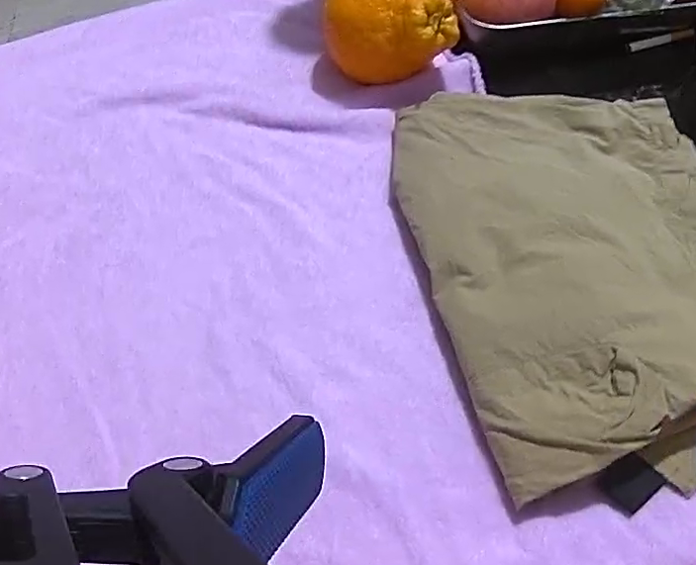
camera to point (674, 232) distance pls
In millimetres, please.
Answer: About 419 millimetres.
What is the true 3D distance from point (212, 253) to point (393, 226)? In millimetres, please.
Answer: About 120 millimetres.
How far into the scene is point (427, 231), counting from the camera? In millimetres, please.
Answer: About 427 millimetres.
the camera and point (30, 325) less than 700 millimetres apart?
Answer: Yes.
